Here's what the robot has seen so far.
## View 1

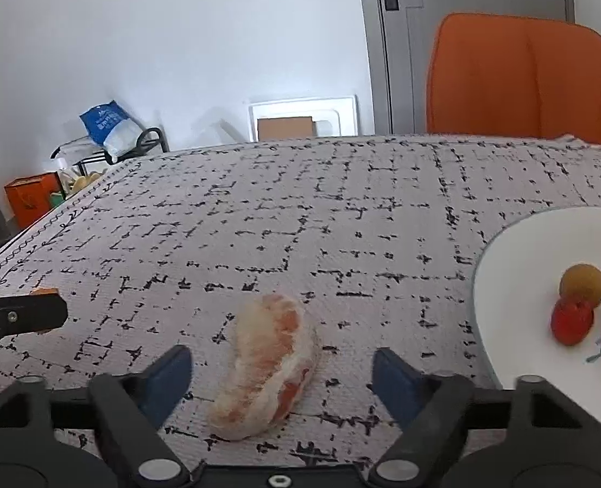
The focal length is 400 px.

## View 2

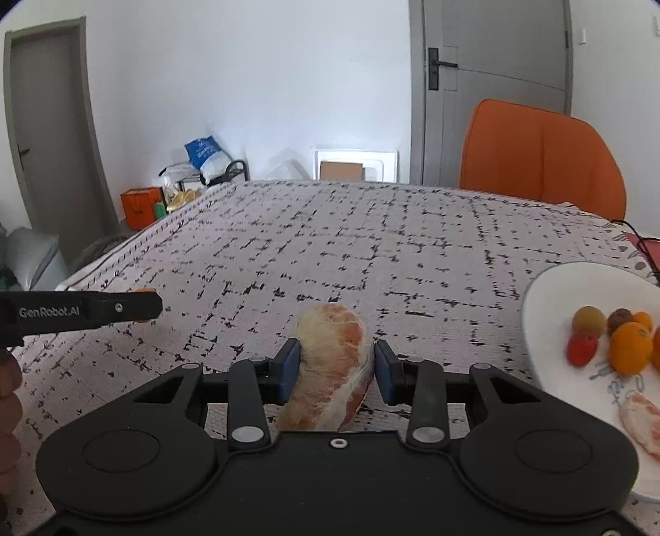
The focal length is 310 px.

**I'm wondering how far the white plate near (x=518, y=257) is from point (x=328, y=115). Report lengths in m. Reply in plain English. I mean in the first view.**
Somewhere around 1.569 metres.

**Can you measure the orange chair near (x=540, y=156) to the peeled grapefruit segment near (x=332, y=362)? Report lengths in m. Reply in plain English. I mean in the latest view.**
0.756 metres

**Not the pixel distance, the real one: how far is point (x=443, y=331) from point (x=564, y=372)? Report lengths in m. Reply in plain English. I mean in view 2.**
Looks like 0.093 metres.

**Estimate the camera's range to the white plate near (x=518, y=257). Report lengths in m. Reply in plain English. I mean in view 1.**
Approximately 0.194 metres.

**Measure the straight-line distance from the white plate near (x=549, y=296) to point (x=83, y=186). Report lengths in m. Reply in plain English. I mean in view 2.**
It comes to 2.880 metres.

